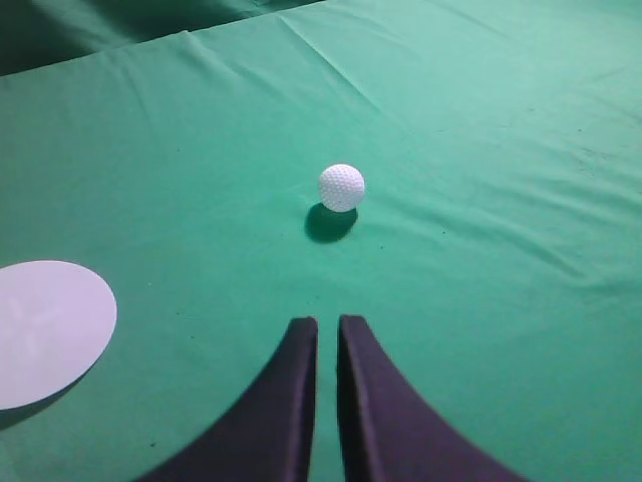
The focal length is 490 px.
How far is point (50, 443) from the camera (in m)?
0.292
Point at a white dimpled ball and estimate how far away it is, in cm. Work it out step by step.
Pixel: (342, 185)
Endpoints: (342, 164), (342, 212)
Span in pixels = 212 - 164 = 48 px
Real span ~ 3.9 cm
Depth = focal length * real span / span in pixels = 490 * 3.9 / 48 = 39.8 cm
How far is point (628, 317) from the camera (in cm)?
33.8
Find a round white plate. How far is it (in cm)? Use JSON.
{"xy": [56, 305], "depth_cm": 35.3}
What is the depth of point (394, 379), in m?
0.089
